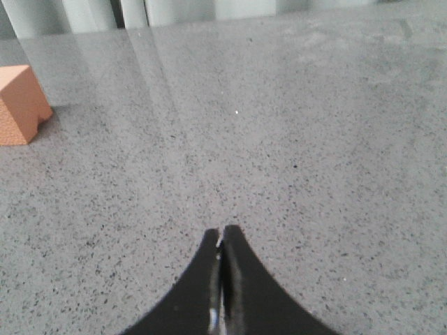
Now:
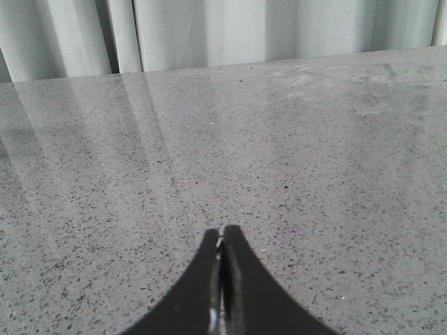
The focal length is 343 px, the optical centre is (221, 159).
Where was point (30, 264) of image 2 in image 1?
[64, 241]
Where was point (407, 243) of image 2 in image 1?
[406, 227]
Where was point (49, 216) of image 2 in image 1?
[75, 193]
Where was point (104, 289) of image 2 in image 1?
[133, 266]
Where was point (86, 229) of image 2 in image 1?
[111, 208]
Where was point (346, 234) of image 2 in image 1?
[350, 217]
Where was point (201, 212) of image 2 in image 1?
[215, 192]
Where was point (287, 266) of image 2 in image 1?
[295, 248]
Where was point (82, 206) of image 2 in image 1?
[104, 183]
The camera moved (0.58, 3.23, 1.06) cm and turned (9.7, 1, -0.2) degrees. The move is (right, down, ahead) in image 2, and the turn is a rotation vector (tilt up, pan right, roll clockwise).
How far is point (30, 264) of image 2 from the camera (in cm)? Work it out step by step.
Same point in image 1: (64, 241)
Lens distortion: small
With the camera's turn undone = (64, 241) rotated by (-9.7, -1, 0.2) degrees = (47, 306)
Disparity in y = 306 - 264 = 42 px
Pixels from centre = 306 - 159 = 147 px
Depth = (focal length * move down - pixels from centre * move ahead) / disparity = (343 * 3.23 - 147 * 1.06) / 42 = (1107.89 - 155.82) / 42 = 952.07 / 42 = 22.7 cm
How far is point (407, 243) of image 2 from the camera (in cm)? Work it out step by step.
Same point in image 1: (406, 227)
Lens distortion: small
With the camera's turn undone = (406, 227) rotated by (-9.7, -1, 0.2) degrees = (407, 290)
Disparity in y = 290 - 243 = 47 px
Pixels from centre = 290 - 159 = 131 px
Depth = (focal length * move down - pixels from centre * move ahead) / disparity = (343 * 3.23 - 131 * 1.06) / 47 = (1107.89 - 138.86) / 47 = 969.03 / 47 = 20.6 cm
